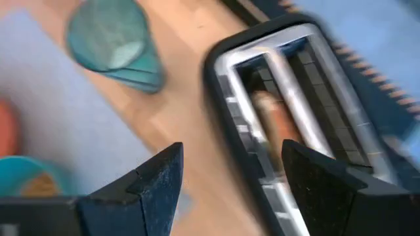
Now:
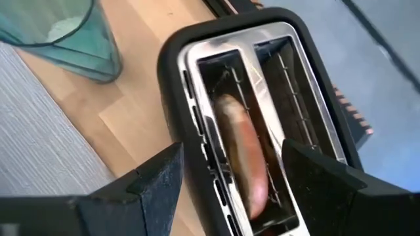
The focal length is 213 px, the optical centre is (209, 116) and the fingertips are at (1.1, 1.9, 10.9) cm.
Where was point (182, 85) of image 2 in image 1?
[220, 87]
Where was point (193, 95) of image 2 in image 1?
[232, 94]
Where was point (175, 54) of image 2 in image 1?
[212, 63]
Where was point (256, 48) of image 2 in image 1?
[282, 49]
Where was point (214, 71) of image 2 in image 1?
[247, 72]
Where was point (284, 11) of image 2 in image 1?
[302, 15]
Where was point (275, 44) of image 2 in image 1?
[297, 44]
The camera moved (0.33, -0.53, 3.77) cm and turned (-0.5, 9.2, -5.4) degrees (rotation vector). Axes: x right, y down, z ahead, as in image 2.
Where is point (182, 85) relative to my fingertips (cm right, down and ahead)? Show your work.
Same point in image 1: (220, 87)
Lens distortion: small
With the camera's turn undone = (220, 87) rotated by (0.5, -9.2, 5.4) degrees = (189, 85)
Disparity in x = 189 - 182 = 7 px, too small to triangulate
Depth: about 14.9 cm
Right of the camera = (x - centre x) * depth / focal length = (182 - 209) * 14.9 / 213 = -1.9 cm
Down from the camera = (y - centre y) * depth / focal length = (85 - 116) * 14.9 / 213 = -2.2 cm
From the fingertips = (right, down, depth) - fingertips = (-1.9, -2.2, 14.9) - (1.1, 1.9, 10.9) = (-3.0, -4.1, 4.0) cm
If I closed now, would that point be between the fingertips? no
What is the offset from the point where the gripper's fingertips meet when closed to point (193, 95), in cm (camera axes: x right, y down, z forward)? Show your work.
Same point in image 1: (232, 94)
Lens distortion: small
With the camera's turn undone = (232, 94) rotated by (0.5, -9.2, 5.4) degrees = (200, 93)
Disparity in x = 200 - 193 = 7 px, too small to triangulate
Depth: about 14.8 cm
Right of the camera = (x - centre x) * depth / focal length = (193 - 209) * 14.8 / 213 = -1.1 cm
Down from the camera = (y - centre y) * depth / focal length = (95 - 116) * 14.8 / 213 = -1.5 cm
From the fingertips = (right, down, depth) - fingertips = (-1.1, -1.5, 14.8) - (1.1, 1.9, 10.9) = (-2.2, -3.4, 3.9) cm
If I closed now, would that point be between the fingertips? no
